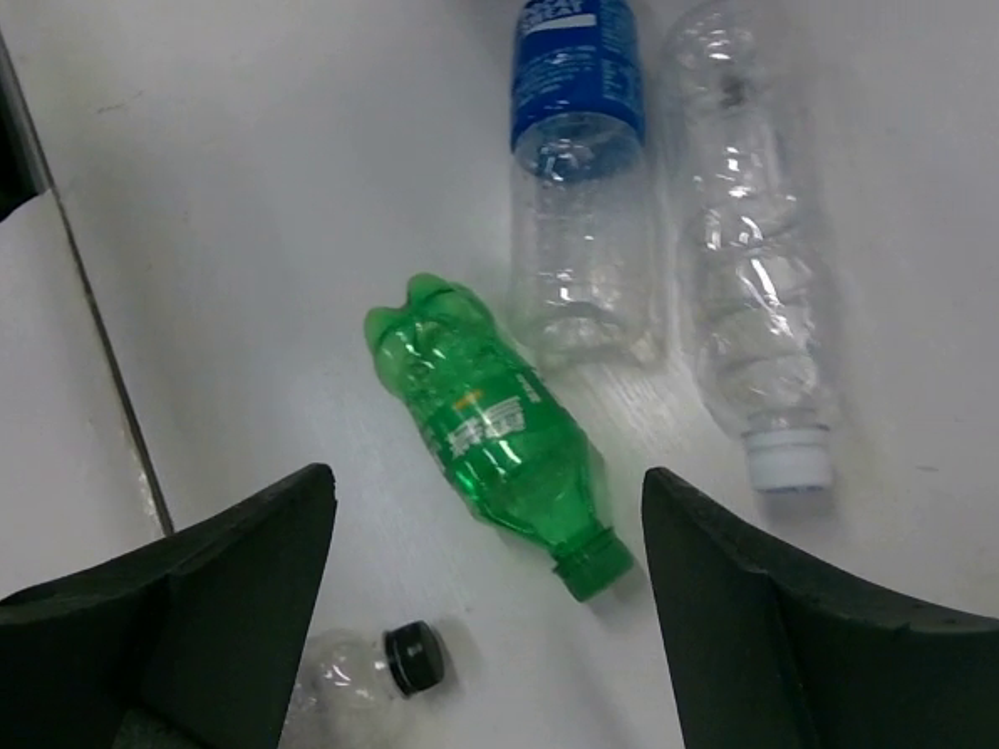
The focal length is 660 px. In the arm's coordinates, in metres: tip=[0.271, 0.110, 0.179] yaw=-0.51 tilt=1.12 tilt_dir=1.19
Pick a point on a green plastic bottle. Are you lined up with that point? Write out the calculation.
Green plastic bottle: at (505, 443)
Going straight down, the gripper lands at: (587, 515)
Gap right in the image ≈ -0.029 m
Gap up in the image ≈ 0.029 m
Image right, in the arm's axes = (cos(yaw), sin(yaw)) = (cos(-0.51), sin(-0.51)) = (0.873, -0.488)
Image up, in the arm's axes = (-sin(yaw), cos(yaw)) = (0.488, 0.873)
Move = gap right · image right + gap up · image up = -0.029 · (0.873, -0.488) + 0.029 · (0.488, 0.873) = (-0.011, 0.039) m
New position = tip + move = (0.271, 0.110) + (-0.011, 0.039) = (0.260, 0.149) m
Length of the move = √((-0.011)² + 0.039²) = 0.041 m
Lined up (within 0.02 m)? 0.041 ≥ 0.02, so no
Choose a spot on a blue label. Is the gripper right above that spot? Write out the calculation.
Blue label: at (575, 46)
Going straight down, the gripper lands at: (587, 515)
Gap right in the image ≈ 0.006 m
Gap up in the image ≈ 0.207 m
Image right, in the arm's axes = (cos(yaw), sin(yaw)) = (cos(-0.51), sin(-0.51)) = (0.873, -0.488)
Image up, in the arm's axes = (-sin(yaw), cos(yaw)) = (0.488, 0.873)
Move = gap right · image right + gap up · image up = 0.006 · (0.873, -0.488) + 0.207 · (0.488, 0.873) = (0.106, 0.178) m
New position = tip + move = (0.271, 0.110) + (0.106, 0.178) = (0.377, 0.288) m
Length of the move = √(0.106² + 0.178²) = 0.207 m
Lined up (within 0.02 m)? 0.207 ≥ 0.02, so no
